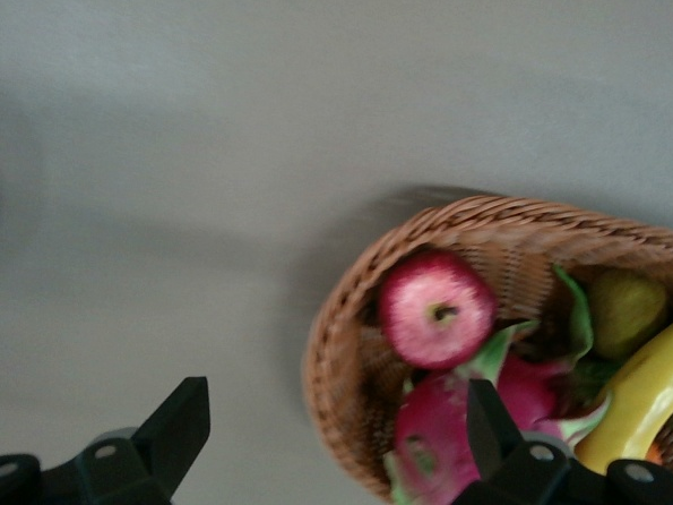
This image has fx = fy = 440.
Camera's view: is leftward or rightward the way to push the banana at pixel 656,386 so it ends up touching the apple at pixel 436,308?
Leftward

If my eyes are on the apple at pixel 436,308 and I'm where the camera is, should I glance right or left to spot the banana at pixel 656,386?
Right

